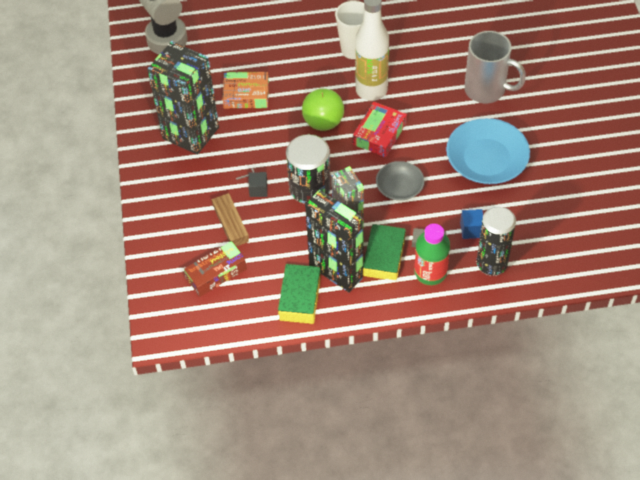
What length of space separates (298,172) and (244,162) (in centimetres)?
16.7

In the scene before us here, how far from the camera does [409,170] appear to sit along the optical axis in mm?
2130

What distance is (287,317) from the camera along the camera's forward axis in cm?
196.6

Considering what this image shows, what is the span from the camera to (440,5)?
236.5 cm

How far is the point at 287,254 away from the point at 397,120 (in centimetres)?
33.3

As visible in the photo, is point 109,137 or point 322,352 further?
point 109,137

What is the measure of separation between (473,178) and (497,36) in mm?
275

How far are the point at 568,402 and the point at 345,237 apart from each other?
3.088ft

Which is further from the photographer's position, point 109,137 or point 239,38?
point 109,137

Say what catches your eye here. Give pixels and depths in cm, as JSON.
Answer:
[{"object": "block", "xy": [230, 220], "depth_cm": 206.7}, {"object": "mug", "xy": [490, 67], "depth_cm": 214.1}]

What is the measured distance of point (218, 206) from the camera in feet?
6.839

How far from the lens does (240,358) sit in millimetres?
1968

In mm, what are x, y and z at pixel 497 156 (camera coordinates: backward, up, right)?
(-2149, 150, 319)

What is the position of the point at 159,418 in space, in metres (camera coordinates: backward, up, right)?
(-2.593, -0.387, -0.348)

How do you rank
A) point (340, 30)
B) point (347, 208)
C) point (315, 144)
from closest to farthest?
1. point (347, 208)
2. point (315, 144)
3. point (340, 30)

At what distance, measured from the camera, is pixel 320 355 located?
2.667m

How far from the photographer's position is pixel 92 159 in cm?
299.1

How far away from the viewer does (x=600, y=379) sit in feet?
8.578
